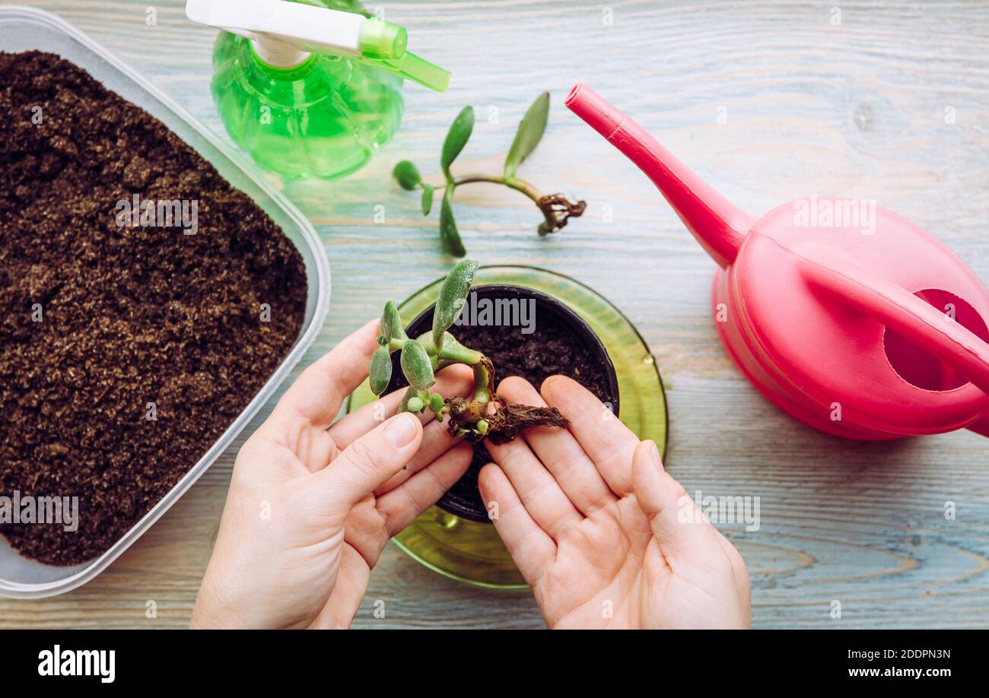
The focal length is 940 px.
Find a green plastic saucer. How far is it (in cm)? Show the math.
Pixel: (635, 411)
Endpoints: (436, 569), (608, 305)
Span in the image = sqrt((608 - 436)**2 + (569 - 305)**2) = 315 px
Physical span ~ 16.1 cm
Depth = focal length * physical span / span in the image = 940 * 16.1 / 315 = 48.0 cm
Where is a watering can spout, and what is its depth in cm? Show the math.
Pixel: (669, 177)
Endpoints: (574, 88), (740, 244)
Span in the image = sqrt((740 - 574)**2 + (244 - 88)**2) = 228 px
Physical span ~ 10.3 cm
Depth = focal length * physical span / span in the image = 940 * 10.3 / 228 = 42.5 cm
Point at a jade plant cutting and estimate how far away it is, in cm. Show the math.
Pixel: (448, 354)
Endpoints: (386, 302), (513, 437)
Span in the image = sqrt((513 - 386)**2 + (437 - 302)**2) = 185 px
Physical span ~ 7.8 cm
Depth = focal length * physical span / span in the image = 940 * 7.8 / 185 = 39.6 cm
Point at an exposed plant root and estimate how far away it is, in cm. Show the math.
Pixel: (498, 420)
Endpoints: (449, 421), (567, 419)
Span in the image = sqrt((567 - 449)**2 + (421 - 419)**2) = 118 px
Physical span ~ 5.3 cm
Depth = focal length * physical span / span in the image = 940 * 5.3 / 118 = 42.2 cm
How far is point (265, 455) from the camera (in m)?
0.42
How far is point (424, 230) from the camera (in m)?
0.51
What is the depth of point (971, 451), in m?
0.50
